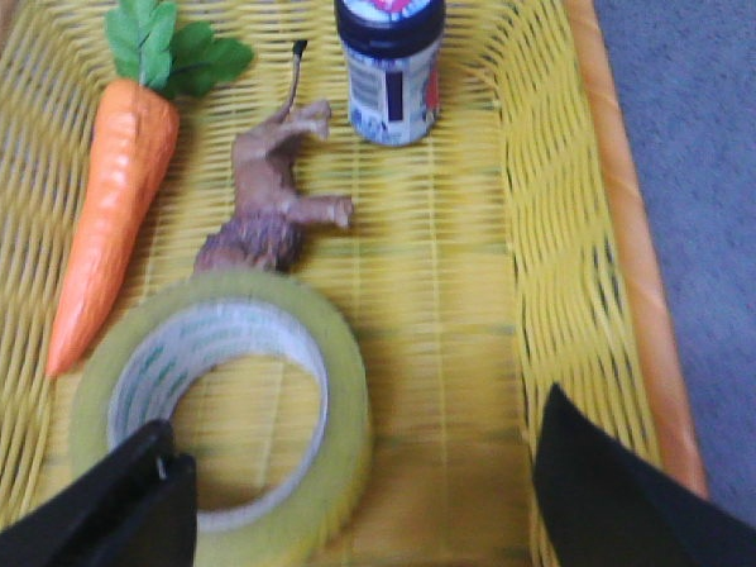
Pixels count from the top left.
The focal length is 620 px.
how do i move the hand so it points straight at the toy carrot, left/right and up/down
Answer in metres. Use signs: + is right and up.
-0.093, +0.068
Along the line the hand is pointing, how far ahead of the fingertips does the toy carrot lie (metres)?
0.229
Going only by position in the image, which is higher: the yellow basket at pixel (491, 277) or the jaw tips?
the yellow basket at pixel (491, 277)
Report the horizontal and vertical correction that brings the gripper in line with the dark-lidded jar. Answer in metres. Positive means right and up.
+0.016, +0.079
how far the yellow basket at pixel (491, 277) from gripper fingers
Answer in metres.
0.192
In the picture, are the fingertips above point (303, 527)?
yes
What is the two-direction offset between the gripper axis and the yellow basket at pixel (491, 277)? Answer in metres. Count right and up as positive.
+0.066, -0.027
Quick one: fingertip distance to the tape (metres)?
0.148
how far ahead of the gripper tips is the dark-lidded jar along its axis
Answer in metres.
0.184
